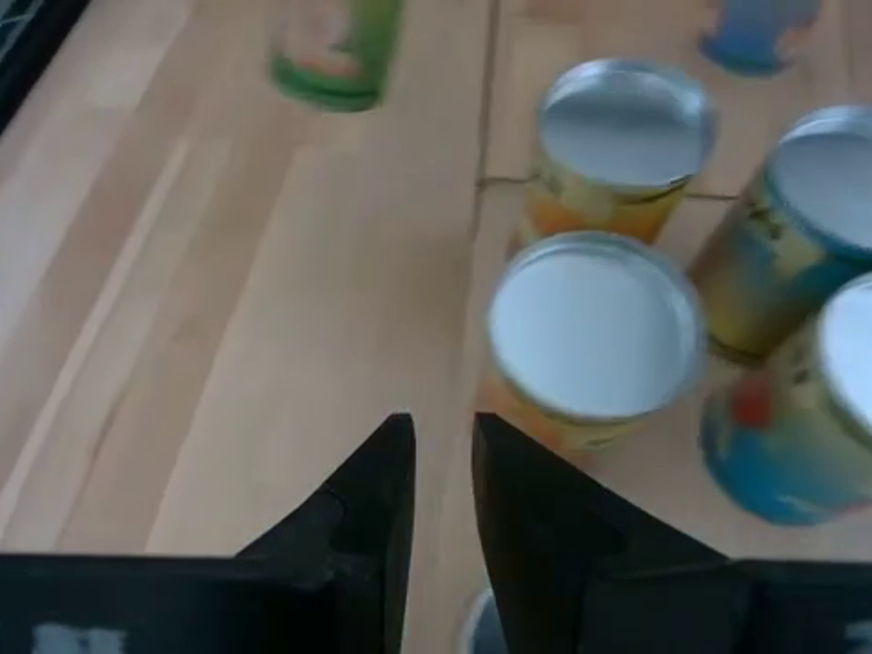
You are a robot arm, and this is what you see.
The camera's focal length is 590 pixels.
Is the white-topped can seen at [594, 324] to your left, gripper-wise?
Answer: Nope
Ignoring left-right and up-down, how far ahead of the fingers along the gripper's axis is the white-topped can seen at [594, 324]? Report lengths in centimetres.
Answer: ~9 centimetres
